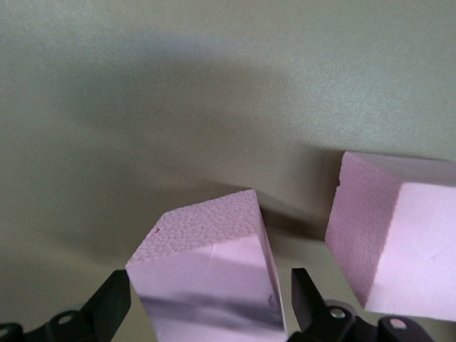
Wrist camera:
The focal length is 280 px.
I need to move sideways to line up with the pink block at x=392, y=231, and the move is 73 mm to the right.
